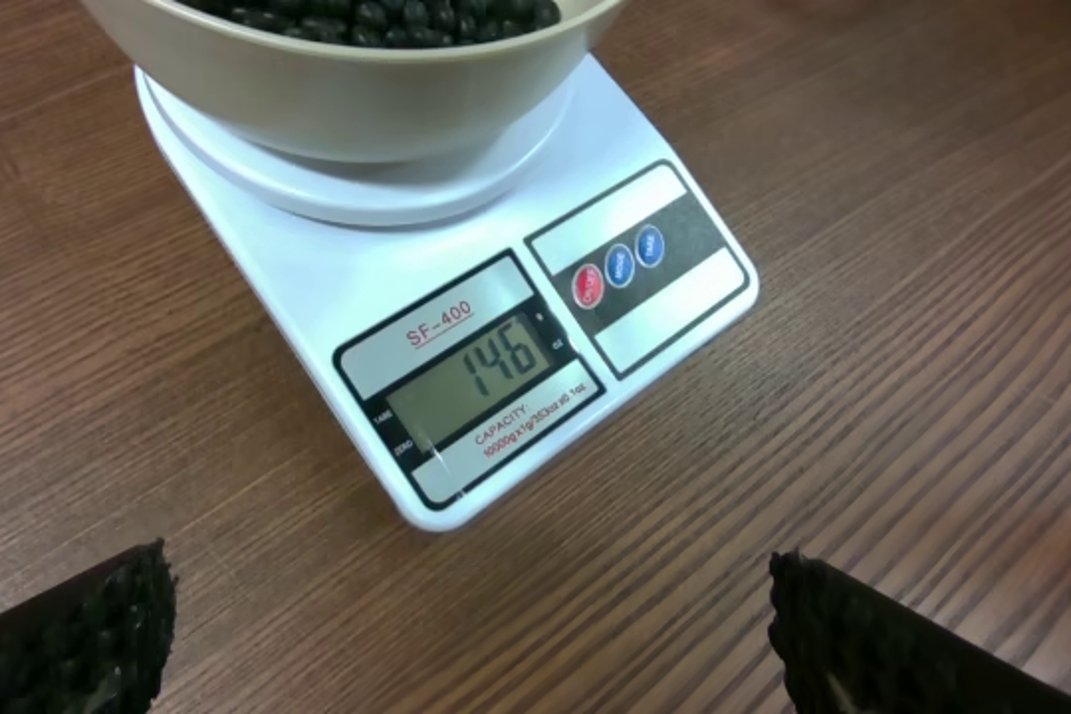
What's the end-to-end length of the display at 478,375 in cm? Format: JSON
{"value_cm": 4.9}
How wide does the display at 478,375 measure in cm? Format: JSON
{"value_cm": 2.0}
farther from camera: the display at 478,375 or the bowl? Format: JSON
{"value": "display"}
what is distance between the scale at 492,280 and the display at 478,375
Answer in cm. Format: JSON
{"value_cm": 3.1}
